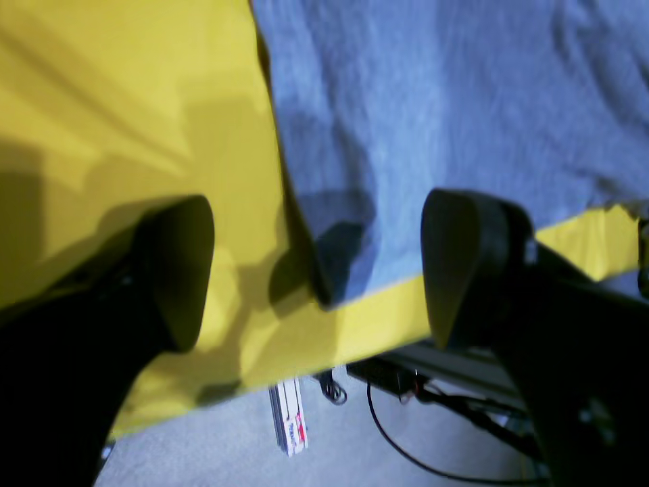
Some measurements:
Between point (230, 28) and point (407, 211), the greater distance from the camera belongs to point (407, 211).
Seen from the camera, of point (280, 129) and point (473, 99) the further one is point (473, 99).
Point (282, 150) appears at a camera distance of 5.4 in.
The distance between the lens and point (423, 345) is 18.5 in.
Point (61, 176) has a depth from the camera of 4.0 in.
